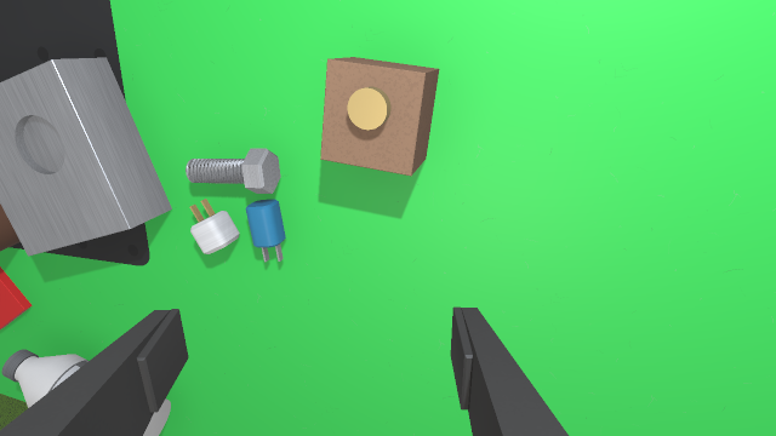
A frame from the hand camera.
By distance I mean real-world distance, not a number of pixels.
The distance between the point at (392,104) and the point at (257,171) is 0.122 meters.
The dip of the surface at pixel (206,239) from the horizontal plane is 0 deg.
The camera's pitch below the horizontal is 66 deg.
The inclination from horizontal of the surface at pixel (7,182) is 0 deg.
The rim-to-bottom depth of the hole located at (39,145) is 0.008 meters.
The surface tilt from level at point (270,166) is 90 deg.
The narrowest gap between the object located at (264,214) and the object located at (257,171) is 0.008 meters.
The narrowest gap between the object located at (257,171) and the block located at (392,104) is 0.057 meters.
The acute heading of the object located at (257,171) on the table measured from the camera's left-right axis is 3 deg.
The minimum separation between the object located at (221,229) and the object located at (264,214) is 0.020 meters.
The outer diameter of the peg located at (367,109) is 0.025 meters.
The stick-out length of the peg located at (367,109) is 0.010 meters.
